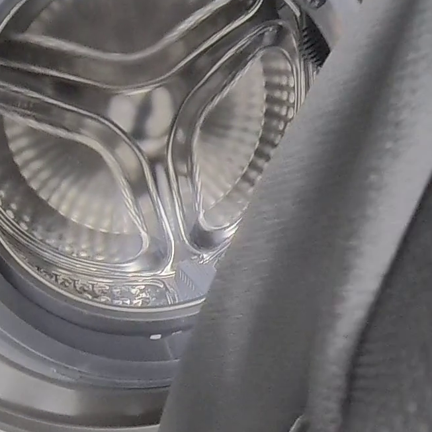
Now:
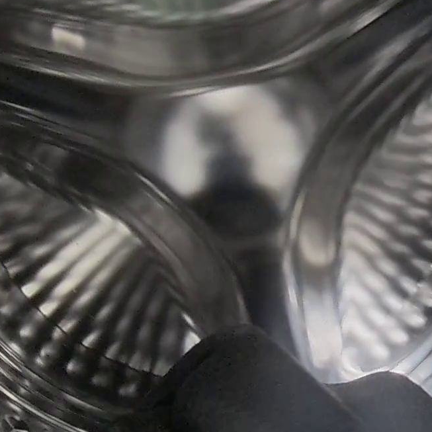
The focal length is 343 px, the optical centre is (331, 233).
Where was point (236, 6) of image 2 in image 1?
[140, 51]
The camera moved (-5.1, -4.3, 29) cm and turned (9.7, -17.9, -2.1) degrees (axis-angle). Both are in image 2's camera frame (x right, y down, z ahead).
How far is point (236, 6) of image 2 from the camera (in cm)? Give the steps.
Same point in image 1: (140, 51)
Lens distortion: too large to triangulate
Depth by eye ≈ 15.6 cm
